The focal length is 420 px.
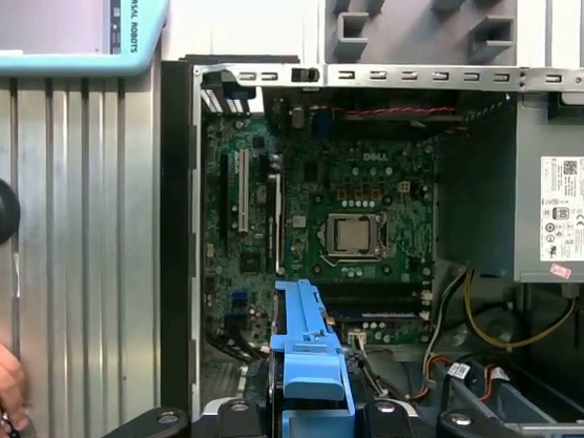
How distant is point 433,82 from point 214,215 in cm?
25.1

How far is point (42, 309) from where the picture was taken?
454 mm

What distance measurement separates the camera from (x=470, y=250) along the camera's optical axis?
1.261 ft

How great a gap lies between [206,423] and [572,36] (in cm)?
55.8

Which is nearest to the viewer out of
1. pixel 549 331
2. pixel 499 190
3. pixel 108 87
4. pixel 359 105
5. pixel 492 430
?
pixel 492 430

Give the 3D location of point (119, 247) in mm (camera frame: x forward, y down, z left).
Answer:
(455, 31, 192)

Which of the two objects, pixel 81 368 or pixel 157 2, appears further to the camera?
pixel 81 368

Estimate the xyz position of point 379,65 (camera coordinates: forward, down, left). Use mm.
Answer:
(289, -106, -61)

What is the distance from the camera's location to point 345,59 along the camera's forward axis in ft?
1.485

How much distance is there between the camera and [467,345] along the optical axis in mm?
460

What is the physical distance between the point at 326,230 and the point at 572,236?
216 millimetres

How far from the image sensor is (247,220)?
1.411 feet

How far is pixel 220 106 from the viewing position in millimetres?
401

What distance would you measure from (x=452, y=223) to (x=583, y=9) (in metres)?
0.292

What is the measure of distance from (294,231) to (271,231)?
7.5cm

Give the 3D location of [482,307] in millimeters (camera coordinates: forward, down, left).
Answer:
(465, 97, -210)

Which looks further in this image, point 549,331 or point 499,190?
point 549,331

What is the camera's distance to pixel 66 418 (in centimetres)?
46.0

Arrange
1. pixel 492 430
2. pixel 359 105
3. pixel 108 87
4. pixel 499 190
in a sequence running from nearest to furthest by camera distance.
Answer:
pixel 492 430
pixel 359 105
pixel 499 190
pixel 108 87

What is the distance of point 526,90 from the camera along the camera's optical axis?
0.976 feet

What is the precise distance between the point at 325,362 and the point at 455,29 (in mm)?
446

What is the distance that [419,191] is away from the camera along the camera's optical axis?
1.457ft

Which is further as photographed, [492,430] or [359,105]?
[359,105]
